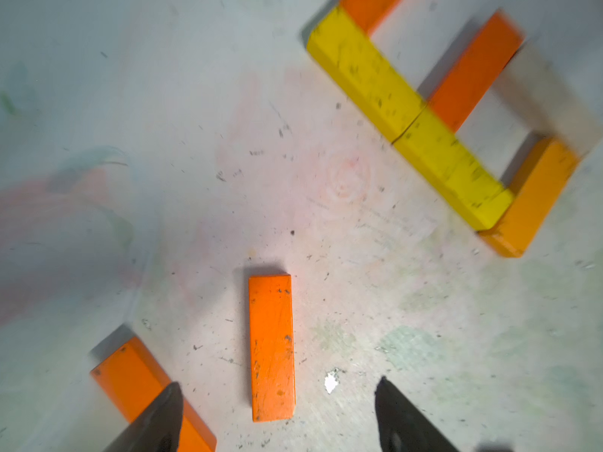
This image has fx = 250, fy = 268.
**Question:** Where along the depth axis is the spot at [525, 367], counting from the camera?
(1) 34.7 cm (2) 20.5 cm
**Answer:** 2

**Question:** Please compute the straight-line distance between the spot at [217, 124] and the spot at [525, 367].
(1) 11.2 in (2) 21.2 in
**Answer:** 1

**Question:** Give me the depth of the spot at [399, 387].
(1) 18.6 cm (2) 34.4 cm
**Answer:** 1

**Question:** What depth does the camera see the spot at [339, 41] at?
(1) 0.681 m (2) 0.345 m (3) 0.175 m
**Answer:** 3

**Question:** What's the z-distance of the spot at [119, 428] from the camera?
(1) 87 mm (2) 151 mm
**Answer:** 2

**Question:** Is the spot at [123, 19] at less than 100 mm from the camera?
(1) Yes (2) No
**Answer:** 2

